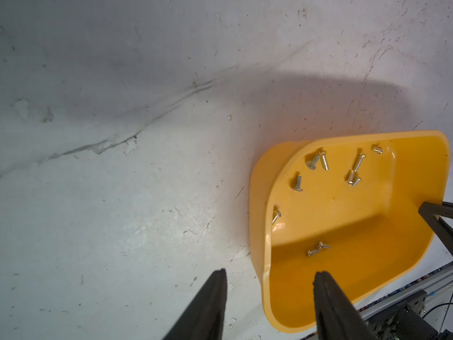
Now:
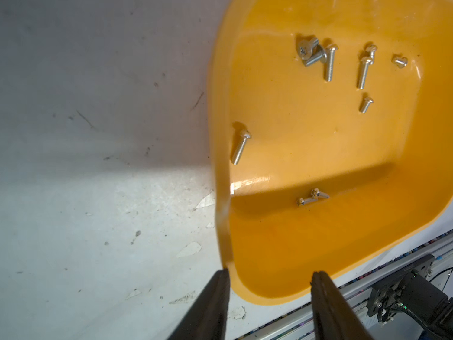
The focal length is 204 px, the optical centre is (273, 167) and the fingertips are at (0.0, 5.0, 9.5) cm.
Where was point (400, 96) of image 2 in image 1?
[377, 170]
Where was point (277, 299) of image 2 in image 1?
[295, 329]
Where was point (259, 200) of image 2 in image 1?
[277, 251]
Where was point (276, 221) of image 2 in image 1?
[291, 268]
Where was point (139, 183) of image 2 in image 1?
[200, 245]
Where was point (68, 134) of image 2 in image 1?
[167, 220]
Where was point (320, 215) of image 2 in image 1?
[324, 262]
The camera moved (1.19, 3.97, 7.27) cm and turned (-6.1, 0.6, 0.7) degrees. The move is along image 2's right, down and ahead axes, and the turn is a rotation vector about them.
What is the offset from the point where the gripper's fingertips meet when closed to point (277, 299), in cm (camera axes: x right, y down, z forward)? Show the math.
In image 1: (295, 329)
Lens distortion: small, but non-square pixels can throw off triangulation
Depth: about 12.8 cm
Right of the camera: about 0.3 cm
Down from the camera: about 7.8 cm
Offset = (right, down, depth) - fingertips = (0.3, 7.8, 12.8) - (0.0, 5.0, 9.5) = (0.3, 2.8, 3.3) cm
Between the fingers? no
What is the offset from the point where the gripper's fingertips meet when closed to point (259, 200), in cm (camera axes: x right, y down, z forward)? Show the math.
In image 1: (277, 251)
Lens distortion: small, but non-square pixels can throw off triangulation
Depth: about 16.7 cm
Right of the camera = (x - centre x) * depth / focal length = (259 - 273) * 16.7 / 204 = -1.1 cm
Down from the camera = (y - centre y) * depth / focal length = (200 - 167) * 16.7 / 204 = 2.7 cm
Offset = (right, down, depth) - fingertips = (-1.1, 2.7, 16.7) - (0.0, 5.0, 9.5) = (-1.1, -2.3, 7.2) cm
Between the fingers? no
